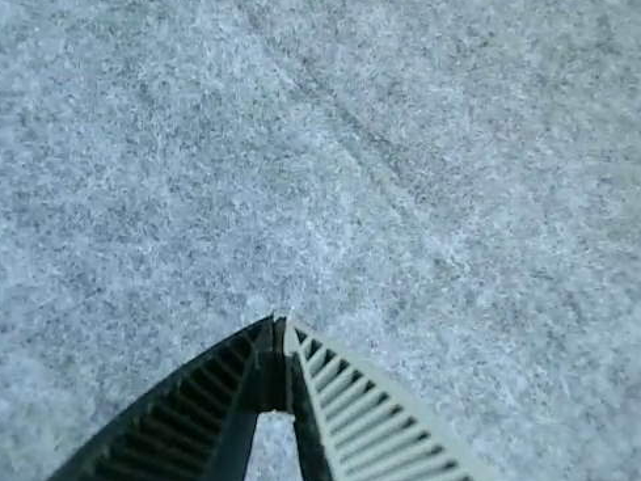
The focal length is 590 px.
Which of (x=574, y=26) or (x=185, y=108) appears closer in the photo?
(x=185, y=108)

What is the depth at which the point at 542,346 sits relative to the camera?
15.4 cm

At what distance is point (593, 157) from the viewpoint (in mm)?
167

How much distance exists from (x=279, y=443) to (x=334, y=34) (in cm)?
10.1

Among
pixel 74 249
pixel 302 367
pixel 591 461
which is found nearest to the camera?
pixel 302 367

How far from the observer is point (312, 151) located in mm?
147

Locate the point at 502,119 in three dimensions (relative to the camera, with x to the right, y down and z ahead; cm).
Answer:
(4.9, -3.2, 16.2)

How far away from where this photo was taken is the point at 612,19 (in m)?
0.176

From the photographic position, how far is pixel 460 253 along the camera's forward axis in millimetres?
152

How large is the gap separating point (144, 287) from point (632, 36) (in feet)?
0.506

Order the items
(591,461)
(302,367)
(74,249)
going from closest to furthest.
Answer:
1. (302,367)
2. (74,249)
3. (591,461)

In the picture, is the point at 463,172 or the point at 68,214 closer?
the point at 68,214

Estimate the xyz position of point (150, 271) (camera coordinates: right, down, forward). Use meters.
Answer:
(-0.038, 0.007, 0.132)

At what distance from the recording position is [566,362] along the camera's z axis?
15.5cm

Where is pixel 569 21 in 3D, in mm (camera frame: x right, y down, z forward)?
(70, -62, 172)

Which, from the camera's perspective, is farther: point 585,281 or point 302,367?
point 585,281

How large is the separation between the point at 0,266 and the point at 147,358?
37mm

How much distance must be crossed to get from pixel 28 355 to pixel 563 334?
0.128 metres

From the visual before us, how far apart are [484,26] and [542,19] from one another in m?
0.018

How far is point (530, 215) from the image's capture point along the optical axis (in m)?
0.159

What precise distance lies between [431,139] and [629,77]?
66 millimetres

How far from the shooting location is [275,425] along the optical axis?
0.131m

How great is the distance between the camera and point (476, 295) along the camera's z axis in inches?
5.97
